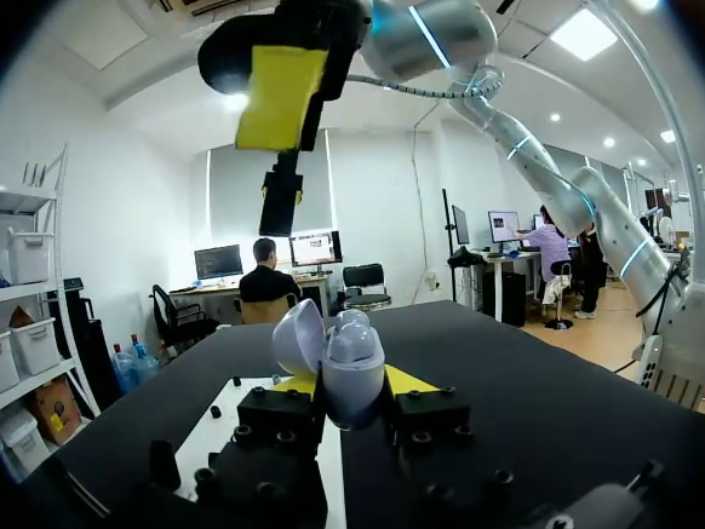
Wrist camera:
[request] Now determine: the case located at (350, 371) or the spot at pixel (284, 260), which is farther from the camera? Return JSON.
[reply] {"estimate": "spot at pixel (284, 260)"}
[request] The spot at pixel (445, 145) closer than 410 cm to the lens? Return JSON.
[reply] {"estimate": true}
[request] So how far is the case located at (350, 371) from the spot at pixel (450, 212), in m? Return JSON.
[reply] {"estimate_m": 3.088}
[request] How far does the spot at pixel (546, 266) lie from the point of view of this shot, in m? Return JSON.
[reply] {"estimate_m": 1.913}
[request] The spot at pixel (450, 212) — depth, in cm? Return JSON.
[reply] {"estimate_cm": 286.2}
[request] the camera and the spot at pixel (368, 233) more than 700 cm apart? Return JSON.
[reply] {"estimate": false}
